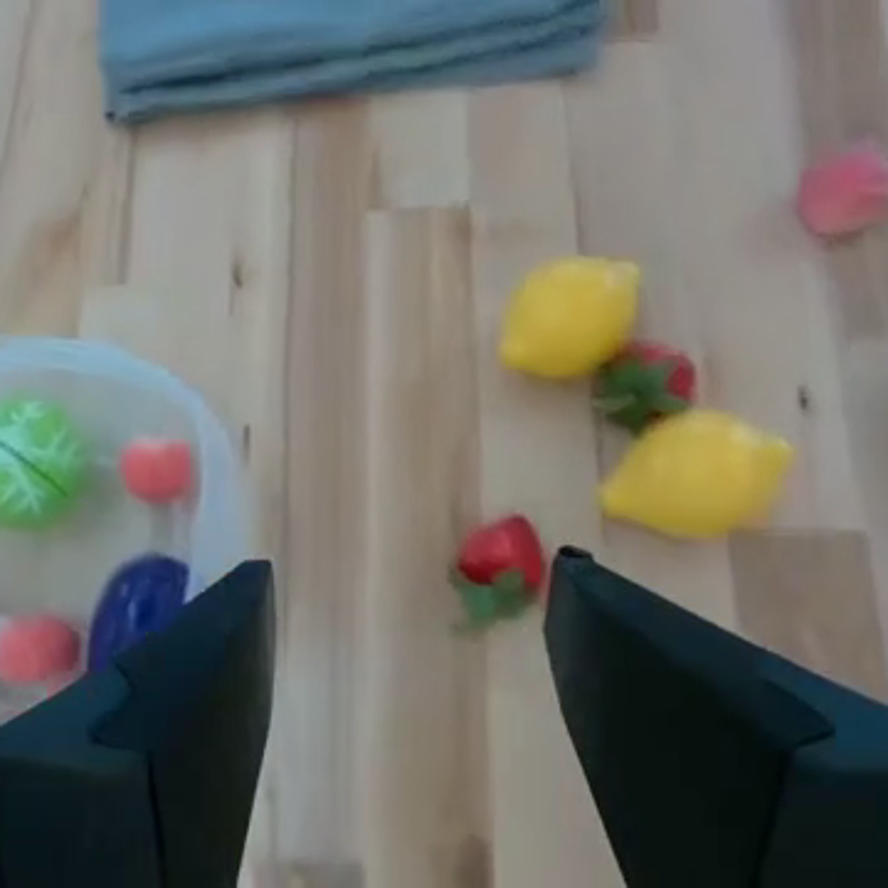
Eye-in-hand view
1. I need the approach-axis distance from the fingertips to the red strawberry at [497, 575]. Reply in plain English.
Around 0.143 meters to go.
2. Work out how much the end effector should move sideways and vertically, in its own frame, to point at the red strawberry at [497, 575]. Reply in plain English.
Move the gripper 0.045 meters right and 0.076 meters down.
